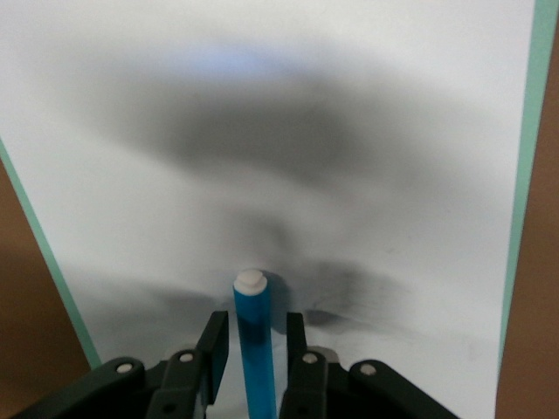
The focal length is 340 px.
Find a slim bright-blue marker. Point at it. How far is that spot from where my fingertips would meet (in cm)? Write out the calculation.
Where the fingertips would meet: pixel (259, 334), depth ≈ 16.4 cm
Slim bright-blue marker: pixel (254, 345), depth ≈ 15.8 cm
Ahead = object depth − fingertip depth = 15.8 − 16.4 = -0.6 cm
Right of the fingertips ≈ -0.2 cm
Down from the fingertips ≈ 0.3 cm
Distance = √(ahead² + right² + down²) = √((-0.6)² + (-0.2)² + 0.3²) = 0.7 cm
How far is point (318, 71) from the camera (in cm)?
12.8
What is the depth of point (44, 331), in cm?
18.1
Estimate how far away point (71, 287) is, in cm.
16.9
